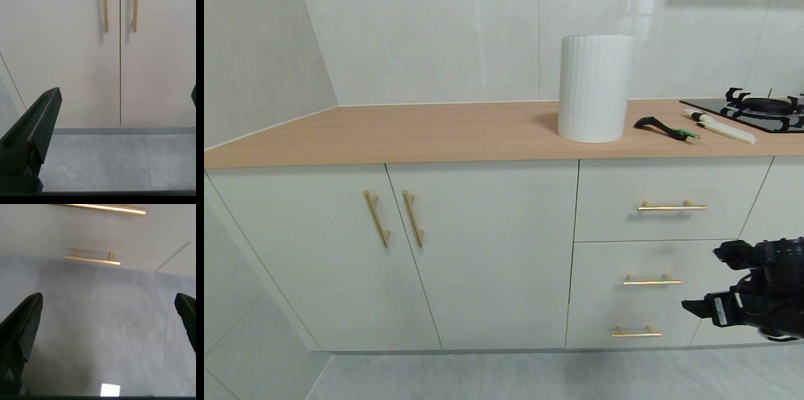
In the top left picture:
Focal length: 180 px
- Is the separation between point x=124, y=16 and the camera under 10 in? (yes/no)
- No.
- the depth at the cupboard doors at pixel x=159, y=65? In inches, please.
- About 24.2 in.
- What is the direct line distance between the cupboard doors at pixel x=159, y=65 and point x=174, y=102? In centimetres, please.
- About 20.0 cm.
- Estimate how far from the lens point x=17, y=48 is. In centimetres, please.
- About 61.7 cm.
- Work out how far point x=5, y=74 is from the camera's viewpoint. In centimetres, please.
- About 68.3 cm.
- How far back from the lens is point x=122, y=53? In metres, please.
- About 0.601 m.
